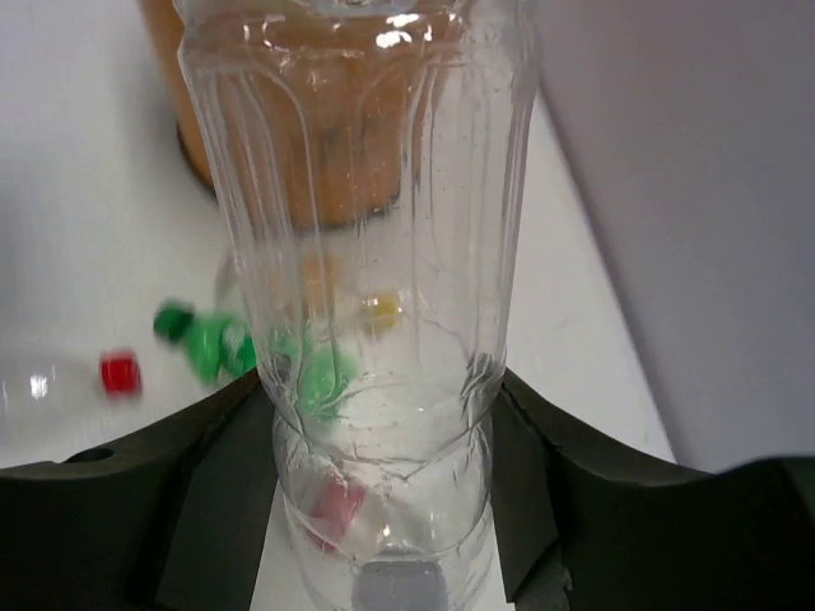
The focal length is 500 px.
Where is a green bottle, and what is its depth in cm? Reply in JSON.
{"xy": [217, 340], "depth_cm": 41.4}
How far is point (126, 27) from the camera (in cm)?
49.7
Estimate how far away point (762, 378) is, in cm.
38.2
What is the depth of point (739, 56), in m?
0.345
